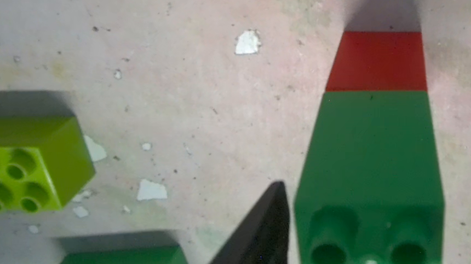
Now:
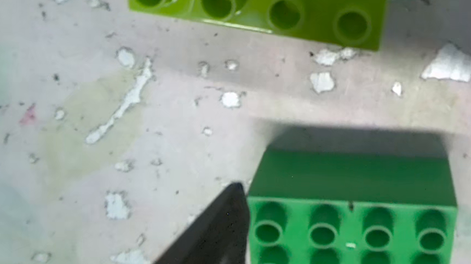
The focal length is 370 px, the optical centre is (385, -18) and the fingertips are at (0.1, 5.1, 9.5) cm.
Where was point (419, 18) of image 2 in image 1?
[118, 168]
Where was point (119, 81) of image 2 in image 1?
out of view
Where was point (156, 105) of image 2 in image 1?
out of view
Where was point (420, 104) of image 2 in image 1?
[145, 216]
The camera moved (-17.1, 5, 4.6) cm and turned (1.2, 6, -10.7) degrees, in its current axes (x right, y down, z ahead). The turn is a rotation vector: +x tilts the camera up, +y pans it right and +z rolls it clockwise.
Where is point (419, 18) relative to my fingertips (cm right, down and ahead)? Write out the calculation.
Same point in image 1: (118, 168)
Lens distortion: small
Corrected for the turn = (118, 168) rotated by (-1.2, -6, 10.7) degrees = (16, 133)
Disparity in x = 16 - 419 = -403 px
Pixels from centre = 16 - 385 = -369 px
Depth = (focal length * move right - pixels from centre * move ahead) / disparity = (370 * (-17.1) - (-369) * 4.6) / (-403) = (-6327 - (-1697.4)) / (-403) = -4629.6 / (-403) = 11.5 cm
Right of the camera = (x - centre x) * depth / focal length = (419 - 385) * 11.5 / 370 = 1.1 cm
Down from the camera = (y - centre y) * depth / focal length = (18 - (-18)) * 11.5 / 370 = 1.1 cm
From the fingertips = (right, down, depth) - fingertips = (1.1, 1.1, 11.5) - (0.1, 5.1, 9.5) = (1.0, -4.0, 2.0) cm
Between the fingers? no
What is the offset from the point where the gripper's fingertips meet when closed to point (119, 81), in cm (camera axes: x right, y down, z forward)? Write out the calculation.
Same point in image 1: out of view, so can't triangulate
Estimated depth ≈ 12.1 cm
Right of the camera ≈ -8.7 cm
Down from the camera ≈ 3.0 cm
From the fingertips = (right, down, depth) - fingertips = (-8.7, 3.0, 12.1) - (0.1, 5.1, 9.5) = (-8.8, -2.1, 2.6) cm
Between the fingers? no
